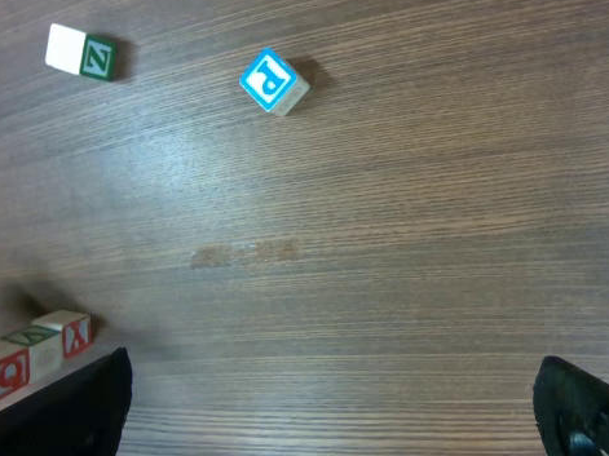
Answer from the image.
Q: to avoid bumping into the wooden letter cube @ column 69, row 322, should the gripper go left or right? Answer in JSON.
A: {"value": "right"}
Q: The wooden letter cube @ column 69, row 322 remains still. In the picture, must the blue-framed cube @ column 273, row 82 travel down or up to get to it? Answer in JSON.
A: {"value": "down"}
Q: With the blue-framed cube @ column 273, row 82 held still, would the gripper need to move right to line up with it? Answer in JSON.
A: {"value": false}
